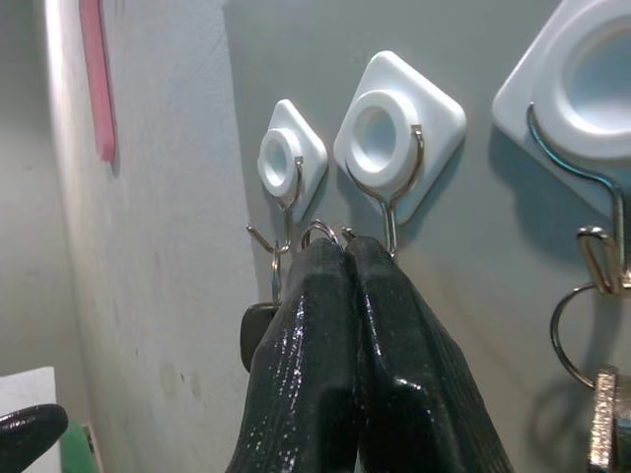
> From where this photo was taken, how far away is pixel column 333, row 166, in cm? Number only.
15.1
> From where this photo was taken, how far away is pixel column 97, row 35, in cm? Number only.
51.0
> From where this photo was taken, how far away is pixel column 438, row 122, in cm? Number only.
10.6
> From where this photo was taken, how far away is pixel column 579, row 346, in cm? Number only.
8.4
